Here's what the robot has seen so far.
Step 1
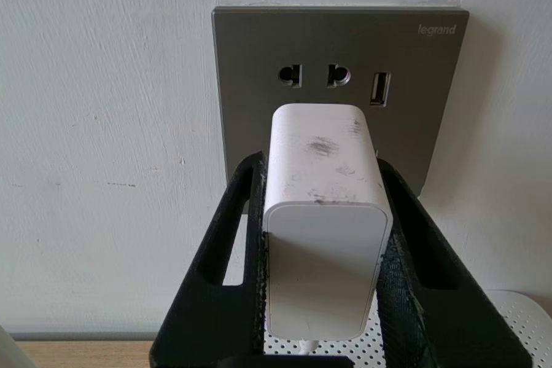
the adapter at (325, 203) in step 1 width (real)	3.0 centimeters.
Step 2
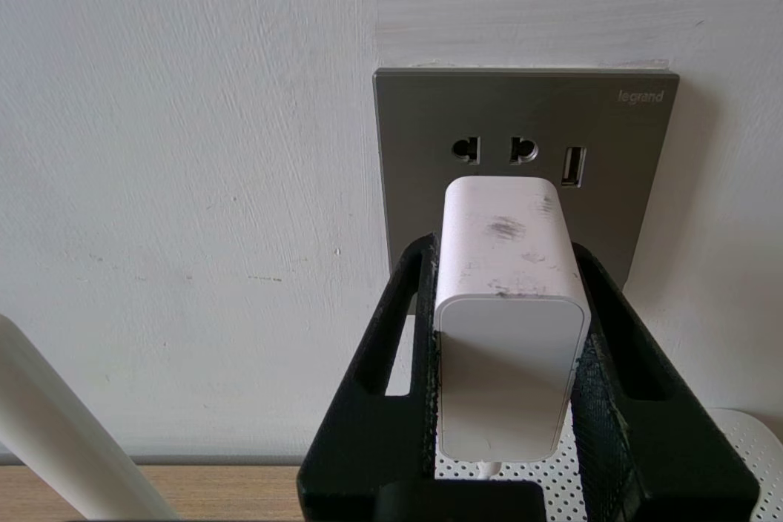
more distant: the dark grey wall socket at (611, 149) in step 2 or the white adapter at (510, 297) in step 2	The dark grey wall socket.
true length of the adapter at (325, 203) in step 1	7.1 centimeters.
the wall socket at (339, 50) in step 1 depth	13.7 centimeters.
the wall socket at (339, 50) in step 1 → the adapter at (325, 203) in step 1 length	7.1 centimeters.
